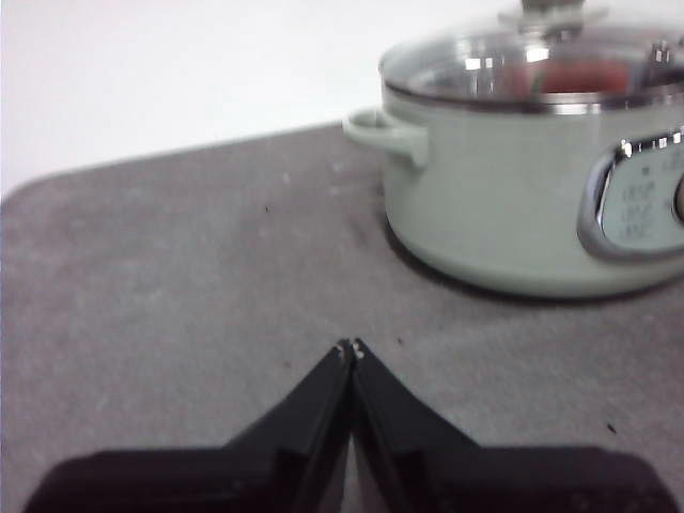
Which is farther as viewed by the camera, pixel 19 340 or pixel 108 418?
pixel 19 340

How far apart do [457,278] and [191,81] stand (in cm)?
55.2

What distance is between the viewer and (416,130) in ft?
0.998

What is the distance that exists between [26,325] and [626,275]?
44.1cm

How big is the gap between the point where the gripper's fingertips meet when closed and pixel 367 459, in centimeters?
3.7

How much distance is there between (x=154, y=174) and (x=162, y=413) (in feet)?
1.480

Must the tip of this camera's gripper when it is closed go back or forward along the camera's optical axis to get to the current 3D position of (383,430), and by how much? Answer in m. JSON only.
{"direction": "back", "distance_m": 0.049}

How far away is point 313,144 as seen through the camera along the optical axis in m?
0.688

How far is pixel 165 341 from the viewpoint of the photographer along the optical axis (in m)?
0.351

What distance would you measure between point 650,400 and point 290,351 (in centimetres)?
21.0

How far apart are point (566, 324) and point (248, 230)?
0.304 m

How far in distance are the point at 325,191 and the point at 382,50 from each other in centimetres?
33.1

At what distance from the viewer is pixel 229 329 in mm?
353

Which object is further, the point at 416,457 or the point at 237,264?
the point at 237,264

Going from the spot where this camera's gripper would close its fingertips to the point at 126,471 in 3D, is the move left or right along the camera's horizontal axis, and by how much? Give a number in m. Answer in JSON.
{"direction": "left", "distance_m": 0.025}

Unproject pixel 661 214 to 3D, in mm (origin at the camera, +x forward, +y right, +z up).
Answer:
(267, 170, 23)

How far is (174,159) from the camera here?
71.0 cm

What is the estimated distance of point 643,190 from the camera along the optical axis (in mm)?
261

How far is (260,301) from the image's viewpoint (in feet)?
1.238

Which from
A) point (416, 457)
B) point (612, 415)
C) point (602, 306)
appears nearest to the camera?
point (416, 457)

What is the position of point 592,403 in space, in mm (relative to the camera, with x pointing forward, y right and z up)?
(259, 129, -78)

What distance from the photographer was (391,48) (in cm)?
75.2

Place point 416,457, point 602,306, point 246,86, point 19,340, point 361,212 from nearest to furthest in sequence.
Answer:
point 416,457 < point 602,306 < point 19,340 < point 361,212 < point 246,86

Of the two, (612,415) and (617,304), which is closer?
(612,415)

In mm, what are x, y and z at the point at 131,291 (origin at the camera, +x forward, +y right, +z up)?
(415, -185, -29)

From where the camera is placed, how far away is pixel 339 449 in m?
0.110

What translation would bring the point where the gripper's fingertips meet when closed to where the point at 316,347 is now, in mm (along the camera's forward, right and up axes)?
(192, -22, -34)
